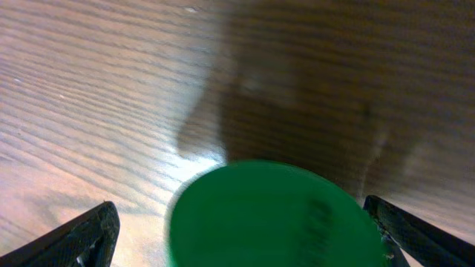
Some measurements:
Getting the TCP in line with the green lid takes 0.9cm to the right and 1.6cm up.
